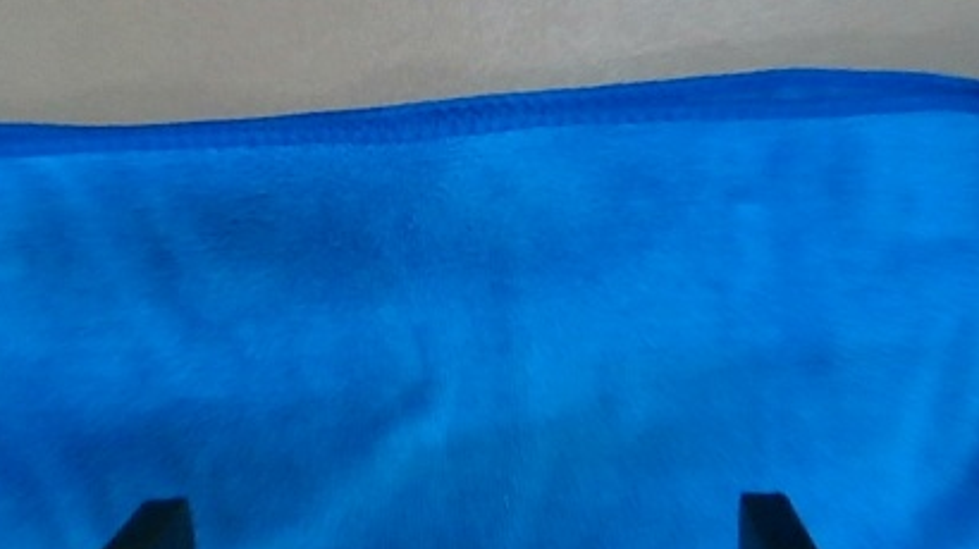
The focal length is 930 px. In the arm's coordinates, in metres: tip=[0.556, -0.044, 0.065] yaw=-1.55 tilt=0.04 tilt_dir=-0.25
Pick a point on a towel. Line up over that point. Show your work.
Towel: pixel (452, 378)
Spot straight below the gripper: (479, 403)
Gap right in the image ≈ -0.007 m
Gap up in the image ≈ 0.006 m
Image right, in the arm's axes = (cos(yaw), sin(yaw)) = (cos(-1.55), sin(-1.55)) = (0.021, -1.000)
Image up, in the arm's axes = (-sin(yaw), cos(yaw)) = (1.000, 0.021)
Move = gap right × image right + gap up × image up = -0.007 × (0.021, -1.000) + 0.006 × (1.000, 0.021) = (0.006, 0.007) m
Goal = tip + move = (0.556, -0.044) + (0.006, 0.007) = (0.562, -0.037) m
Length of the move = √(0.006² + 0.007²) = 0.009 m
Lined up before moving (within 0.02 m)? 0.009 < 0.02, so yes
